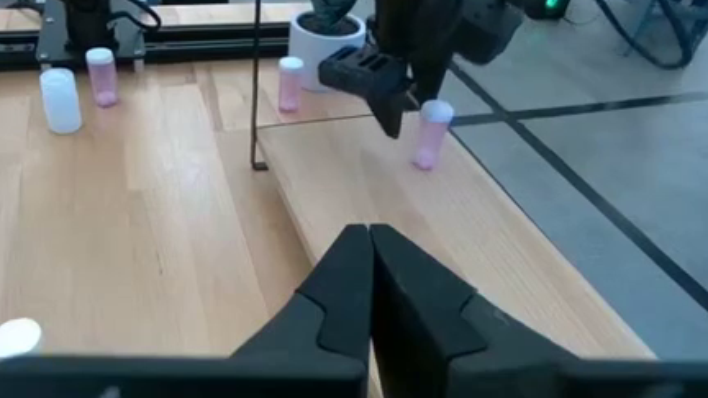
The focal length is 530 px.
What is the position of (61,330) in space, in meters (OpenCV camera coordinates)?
(-0.209, 0.094, 0.366)

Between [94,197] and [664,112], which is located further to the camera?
[664,112]

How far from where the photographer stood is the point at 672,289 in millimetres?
1804

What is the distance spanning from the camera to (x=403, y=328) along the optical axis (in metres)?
0.08

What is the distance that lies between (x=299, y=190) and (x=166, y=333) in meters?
0.16

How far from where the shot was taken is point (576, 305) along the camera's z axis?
401 mm

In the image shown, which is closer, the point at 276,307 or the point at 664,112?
the point at 276,307

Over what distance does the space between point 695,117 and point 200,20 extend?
2.84 m

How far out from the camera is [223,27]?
74.2cm

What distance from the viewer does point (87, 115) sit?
1.850ft

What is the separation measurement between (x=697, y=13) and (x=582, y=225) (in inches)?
98.92

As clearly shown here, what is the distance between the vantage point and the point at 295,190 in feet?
1.49

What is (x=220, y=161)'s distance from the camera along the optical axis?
54.1 cm

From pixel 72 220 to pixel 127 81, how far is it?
251 millimetres

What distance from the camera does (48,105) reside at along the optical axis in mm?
514

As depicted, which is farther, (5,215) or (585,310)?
(5,215)

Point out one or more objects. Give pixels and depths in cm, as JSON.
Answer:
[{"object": "pink-topped bottle", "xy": [431, 133], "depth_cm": 48.4}]

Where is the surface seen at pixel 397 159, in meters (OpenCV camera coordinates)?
(0.040, -0.039, 0.511)
